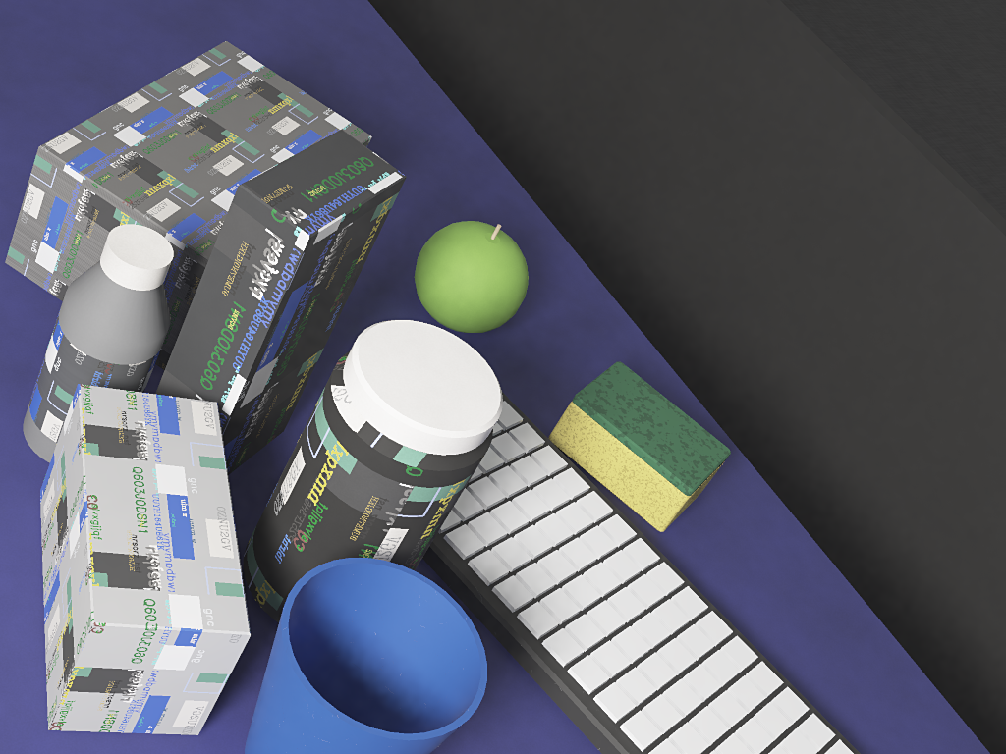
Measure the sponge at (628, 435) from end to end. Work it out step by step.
True size ≈ 9.1 cm
Opposite edges: (577, 393), (699, 494)
Apparent size = sqrt((699 - 577)^2 + (494 - 393)^2) = 158 px
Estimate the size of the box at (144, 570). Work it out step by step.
True size ≈ 15.1 cm
Opposite edges: (139, 392), (150, 732)
Apparent size = sqrt((150 - 139)^2 + (732 - 392)^2) = 340 px
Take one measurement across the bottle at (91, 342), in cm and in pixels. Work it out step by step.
True size ≈ 4.8 cm
Opposite edges: (53, 330), (154, 363)
Apparent size = sqrt((154 - 53)^2 + (363 - 330)^2) = 106 px
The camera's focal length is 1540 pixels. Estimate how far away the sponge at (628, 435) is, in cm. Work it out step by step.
Depth = focal length * true size / apparent size = 1540 * 9.1 / 158 = 88.7 cm
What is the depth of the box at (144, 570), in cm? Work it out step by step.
Depth = focal length * true size / apparent size = 1540 * 15.1 / 340 = 68.4 cm
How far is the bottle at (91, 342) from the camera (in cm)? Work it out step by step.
Depth = focal length * true size / apparent size = 1540 * 4.8 / 106 = 69.7 cm
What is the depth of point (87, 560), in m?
0.62
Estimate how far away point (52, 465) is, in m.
0.71
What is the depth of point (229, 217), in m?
0.68
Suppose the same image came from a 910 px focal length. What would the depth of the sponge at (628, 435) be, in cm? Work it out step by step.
Depth = focal length * true size / apparent size = 910 * 9.1 / 158 = 52.4 cm
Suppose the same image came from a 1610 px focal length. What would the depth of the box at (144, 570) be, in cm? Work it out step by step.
Depth = focal length * true size / apparent size = 1610 * 15.1 / 340 = 71.5 cm
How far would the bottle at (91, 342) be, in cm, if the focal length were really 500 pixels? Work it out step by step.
Depth = focal length * true size / apparent size = 500 * 4.8 / 106 = 22.6 cm
